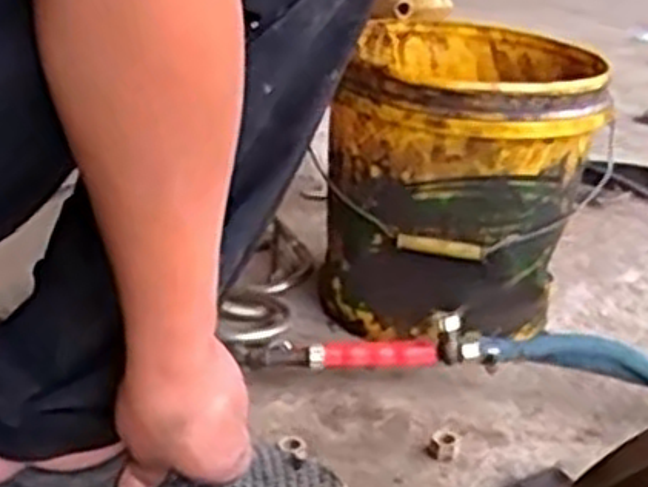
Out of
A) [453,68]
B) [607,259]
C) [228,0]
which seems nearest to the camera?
[228,0]

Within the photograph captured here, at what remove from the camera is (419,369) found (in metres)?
0.884

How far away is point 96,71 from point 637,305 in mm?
771

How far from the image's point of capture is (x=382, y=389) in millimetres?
859

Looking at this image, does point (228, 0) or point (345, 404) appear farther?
point (345, 404)

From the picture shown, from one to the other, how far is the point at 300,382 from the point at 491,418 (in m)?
0.161

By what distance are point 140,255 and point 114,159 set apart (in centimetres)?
5.5

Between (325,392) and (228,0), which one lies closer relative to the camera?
(228,0)

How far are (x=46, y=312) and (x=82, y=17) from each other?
0.792 ft

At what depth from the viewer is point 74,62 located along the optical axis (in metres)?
0.451

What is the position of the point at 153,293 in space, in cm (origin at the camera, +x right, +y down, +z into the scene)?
(-8.7, 2.6, 51.2)

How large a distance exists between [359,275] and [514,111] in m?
0.213

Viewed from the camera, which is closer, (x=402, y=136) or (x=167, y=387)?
(x=167, y=387)

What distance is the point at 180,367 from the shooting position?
54.1cm

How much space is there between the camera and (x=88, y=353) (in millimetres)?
604

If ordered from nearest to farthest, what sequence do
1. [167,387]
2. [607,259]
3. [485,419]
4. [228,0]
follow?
1. [228,0]
2. [167,387]
3. [485,419]
4. [607,259]

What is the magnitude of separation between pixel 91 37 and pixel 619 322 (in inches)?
29.14

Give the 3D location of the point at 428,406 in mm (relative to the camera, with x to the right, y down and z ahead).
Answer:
(87, 135, 845)

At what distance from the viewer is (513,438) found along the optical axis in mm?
817

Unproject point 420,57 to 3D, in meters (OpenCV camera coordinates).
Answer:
(0.100, -0.192, 1.046)

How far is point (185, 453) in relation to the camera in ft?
1.878

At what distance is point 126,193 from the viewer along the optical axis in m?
0.483

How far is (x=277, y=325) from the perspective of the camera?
36.80 inches
